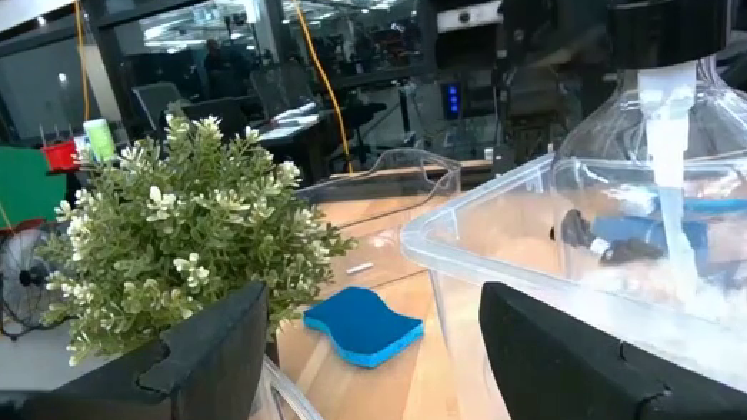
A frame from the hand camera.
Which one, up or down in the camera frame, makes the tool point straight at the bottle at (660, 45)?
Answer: up
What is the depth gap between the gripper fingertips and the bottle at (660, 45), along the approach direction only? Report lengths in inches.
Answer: 3.6
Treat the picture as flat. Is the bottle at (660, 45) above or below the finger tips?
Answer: above
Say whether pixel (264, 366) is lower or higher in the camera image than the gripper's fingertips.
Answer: lower
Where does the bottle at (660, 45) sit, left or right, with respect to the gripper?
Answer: right
